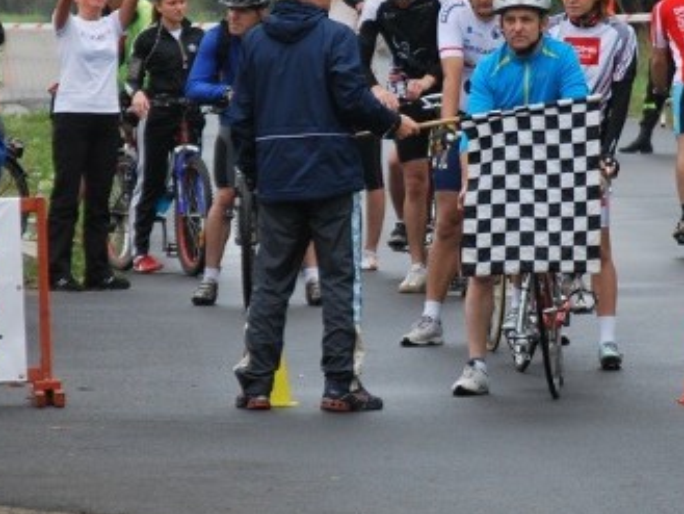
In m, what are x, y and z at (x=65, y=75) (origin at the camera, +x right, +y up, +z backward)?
(-1.74, 1.14, -16.80)

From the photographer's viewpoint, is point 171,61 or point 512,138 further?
point 171,61

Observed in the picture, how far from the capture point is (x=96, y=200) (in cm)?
1698

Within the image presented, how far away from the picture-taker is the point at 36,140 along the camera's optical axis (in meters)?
32.3

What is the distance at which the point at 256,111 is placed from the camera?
1214 centimetres

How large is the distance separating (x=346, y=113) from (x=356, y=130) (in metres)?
0.12

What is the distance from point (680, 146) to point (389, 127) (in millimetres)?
6787

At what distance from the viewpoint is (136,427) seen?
461 inches

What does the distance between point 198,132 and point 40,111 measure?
22.4m

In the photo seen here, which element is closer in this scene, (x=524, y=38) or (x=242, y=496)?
(x=242, y=496)

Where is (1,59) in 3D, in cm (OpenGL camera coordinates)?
(-737, 427, -5774)

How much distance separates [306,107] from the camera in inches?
472

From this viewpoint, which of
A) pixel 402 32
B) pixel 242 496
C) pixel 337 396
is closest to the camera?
pixel 242 496

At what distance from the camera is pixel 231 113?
40.3 ft

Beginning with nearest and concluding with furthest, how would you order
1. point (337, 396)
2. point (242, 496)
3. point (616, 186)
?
point (242, 496), point (337, 396), point (616, 186)

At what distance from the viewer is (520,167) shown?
40.1 feet

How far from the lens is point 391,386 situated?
42.2ft

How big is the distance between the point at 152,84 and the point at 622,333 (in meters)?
4.45

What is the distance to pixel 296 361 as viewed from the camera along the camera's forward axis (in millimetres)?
13907

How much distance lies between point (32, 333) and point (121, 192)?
4206mm

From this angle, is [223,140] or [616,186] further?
[616,186]

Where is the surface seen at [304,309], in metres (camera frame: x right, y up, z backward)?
(-0.23, -0.31, -16.14)

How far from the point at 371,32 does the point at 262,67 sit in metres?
3.84
